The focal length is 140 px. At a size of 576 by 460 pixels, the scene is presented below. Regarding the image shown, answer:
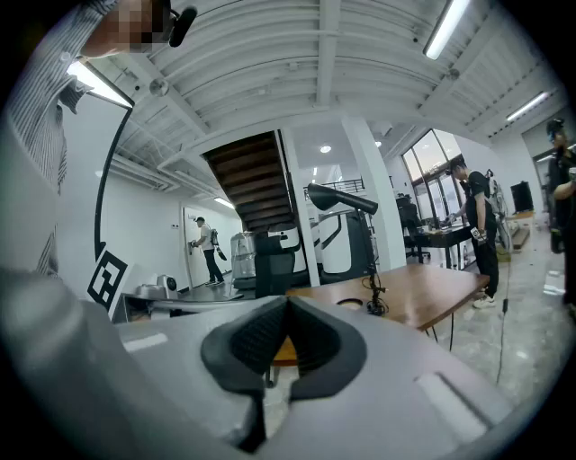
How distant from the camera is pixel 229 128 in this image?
1492 mm

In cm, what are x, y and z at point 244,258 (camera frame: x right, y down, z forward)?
(-80.1, 52.4, 236.3)

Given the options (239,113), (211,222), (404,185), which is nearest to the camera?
(239,113)

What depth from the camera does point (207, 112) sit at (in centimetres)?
132.9

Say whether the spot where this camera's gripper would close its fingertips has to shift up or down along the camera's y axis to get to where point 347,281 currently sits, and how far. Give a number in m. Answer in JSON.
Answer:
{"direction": "down", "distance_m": 0.300}

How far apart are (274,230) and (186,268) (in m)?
2.351

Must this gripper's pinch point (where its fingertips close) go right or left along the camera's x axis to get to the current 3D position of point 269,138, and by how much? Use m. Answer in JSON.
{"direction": "left", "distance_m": 0.293}

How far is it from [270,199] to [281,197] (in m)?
0.257

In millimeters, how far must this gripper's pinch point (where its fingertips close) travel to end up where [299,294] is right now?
798

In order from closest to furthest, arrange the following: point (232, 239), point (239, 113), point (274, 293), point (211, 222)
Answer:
point (274, 293) < point (239, 113) < point (232, 239) < point (211, 222)

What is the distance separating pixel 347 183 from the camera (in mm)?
7517

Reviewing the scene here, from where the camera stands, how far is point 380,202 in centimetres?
124.0

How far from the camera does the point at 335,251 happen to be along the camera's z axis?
174.0 centimetres

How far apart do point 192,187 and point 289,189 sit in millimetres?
2357

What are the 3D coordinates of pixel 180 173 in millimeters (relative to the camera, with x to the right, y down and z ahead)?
(-2005, -1035, 2022)

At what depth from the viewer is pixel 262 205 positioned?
295.0 cm

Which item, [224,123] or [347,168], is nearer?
[224,123]

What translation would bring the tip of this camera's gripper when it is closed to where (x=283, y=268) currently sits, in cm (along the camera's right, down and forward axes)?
(-4.1, 28.4, 104.5)

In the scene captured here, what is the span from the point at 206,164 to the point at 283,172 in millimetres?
1404

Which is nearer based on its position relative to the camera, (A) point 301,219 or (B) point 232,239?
(A) point 301,219

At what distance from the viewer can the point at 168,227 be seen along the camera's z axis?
242.6 centimetres

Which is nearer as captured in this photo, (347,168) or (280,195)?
(280,195)

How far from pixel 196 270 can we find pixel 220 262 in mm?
747

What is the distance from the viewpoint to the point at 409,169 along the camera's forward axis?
579.1cm

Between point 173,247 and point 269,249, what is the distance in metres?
2.703

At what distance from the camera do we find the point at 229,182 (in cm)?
241.9

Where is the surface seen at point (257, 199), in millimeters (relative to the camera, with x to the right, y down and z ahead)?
(-671, -647, 2882)
